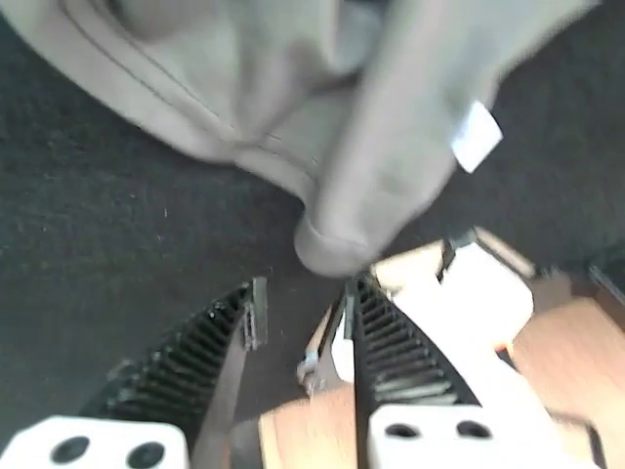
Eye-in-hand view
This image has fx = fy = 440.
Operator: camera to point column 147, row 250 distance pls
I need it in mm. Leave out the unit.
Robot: 187
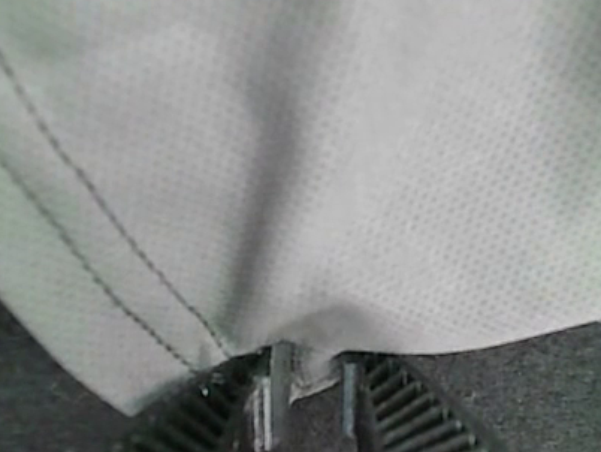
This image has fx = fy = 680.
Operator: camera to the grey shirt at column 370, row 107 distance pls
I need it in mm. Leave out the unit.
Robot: 135
